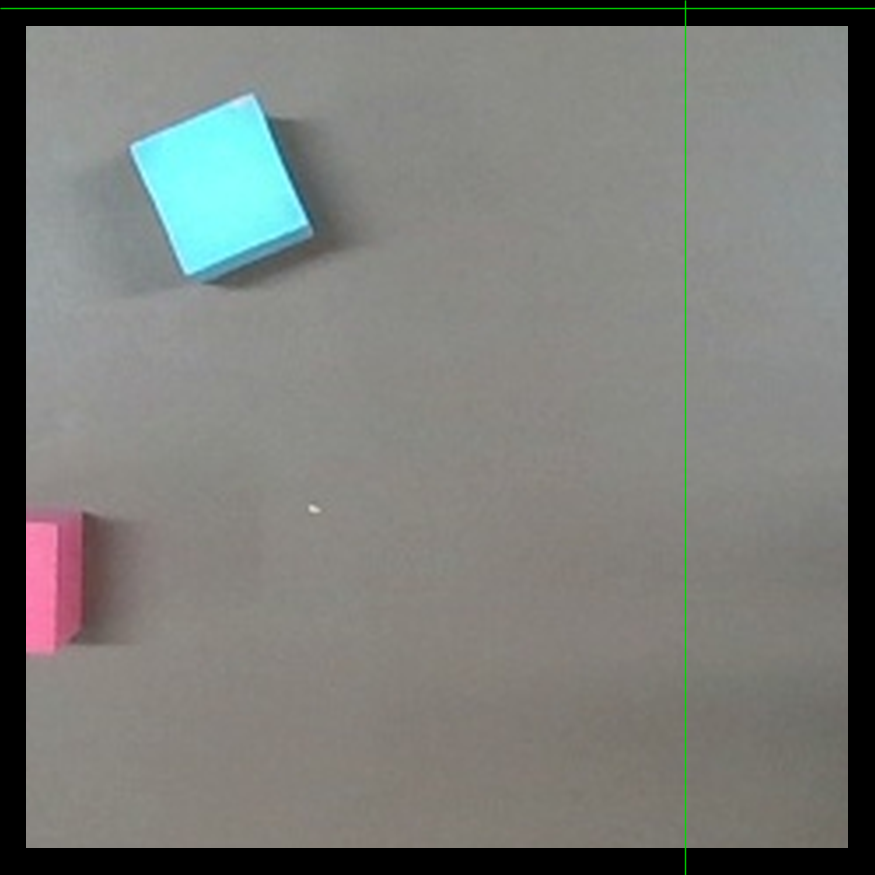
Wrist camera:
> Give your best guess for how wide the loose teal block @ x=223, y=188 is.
2.3 inches
